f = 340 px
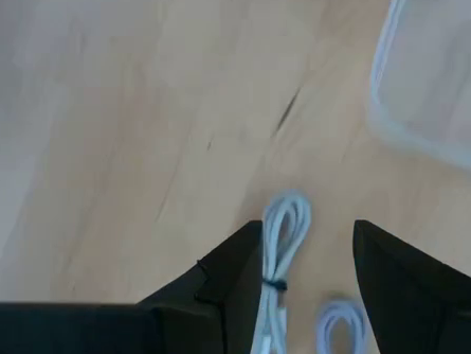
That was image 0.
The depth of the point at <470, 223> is 18.6 cm.
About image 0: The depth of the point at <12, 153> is 25.1 cm.
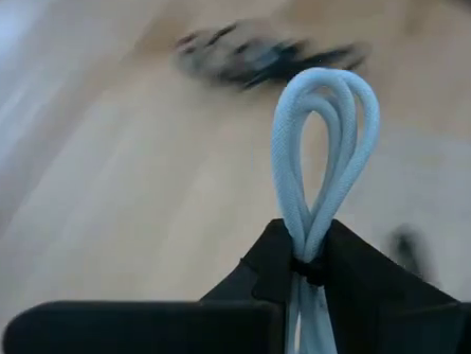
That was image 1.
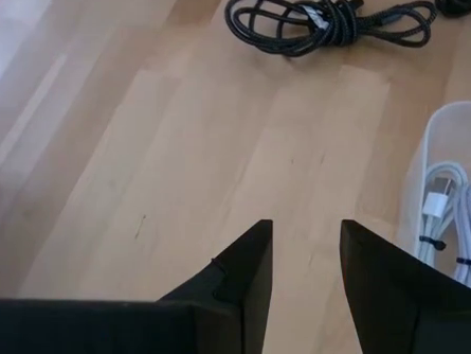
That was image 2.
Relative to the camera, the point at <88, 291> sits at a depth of 28.3 cm.
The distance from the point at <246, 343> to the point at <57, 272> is 27.4 cm.
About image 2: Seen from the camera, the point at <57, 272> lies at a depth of 29.4 cm.
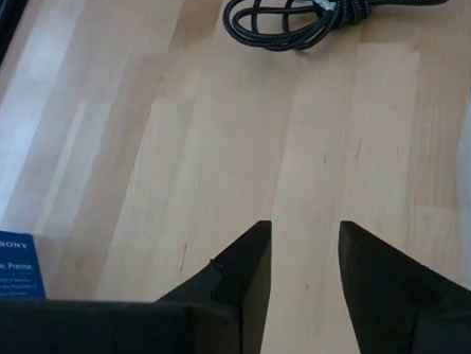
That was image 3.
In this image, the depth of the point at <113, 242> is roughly 31.2 cm.
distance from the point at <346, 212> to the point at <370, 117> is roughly 7.6 cm
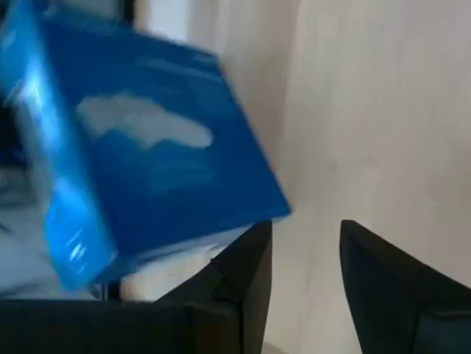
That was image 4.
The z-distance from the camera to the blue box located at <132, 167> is 22.3 cm.
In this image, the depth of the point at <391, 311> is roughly 6.6 cm.
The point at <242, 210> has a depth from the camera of 26.8 cm.
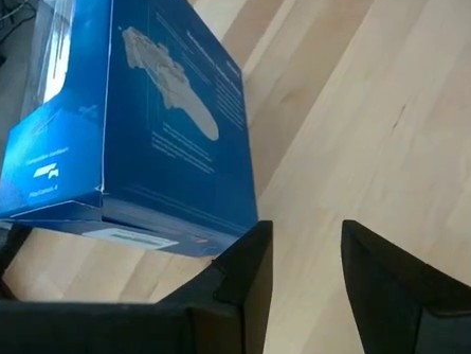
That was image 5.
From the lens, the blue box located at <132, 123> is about 18.4 cm away.
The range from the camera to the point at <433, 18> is 28.5 cm.
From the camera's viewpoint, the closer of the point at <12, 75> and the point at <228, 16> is the point at <228, 16>.
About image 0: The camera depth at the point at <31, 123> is 24.9 cm.
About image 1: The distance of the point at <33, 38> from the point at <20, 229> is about 24.4 cm.
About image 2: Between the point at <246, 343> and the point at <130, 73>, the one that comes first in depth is the point at <246, 343>.
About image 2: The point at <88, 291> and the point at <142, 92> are 18.3 cm apart.
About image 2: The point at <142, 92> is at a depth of 34.1 cm.
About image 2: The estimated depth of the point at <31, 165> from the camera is 33.6 cm.
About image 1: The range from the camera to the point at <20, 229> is 32.2 cm.
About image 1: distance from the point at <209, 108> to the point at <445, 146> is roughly 23.1 cm
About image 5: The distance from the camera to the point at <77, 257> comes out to 38.5 cm.
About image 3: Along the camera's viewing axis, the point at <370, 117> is 25.6 cm out.
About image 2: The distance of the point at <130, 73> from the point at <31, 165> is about 12.6 cm.
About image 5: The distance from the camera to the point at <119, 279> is 35.0 cm.
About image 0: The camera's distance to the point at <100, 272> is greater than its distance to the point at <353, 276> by 3.5 cm.
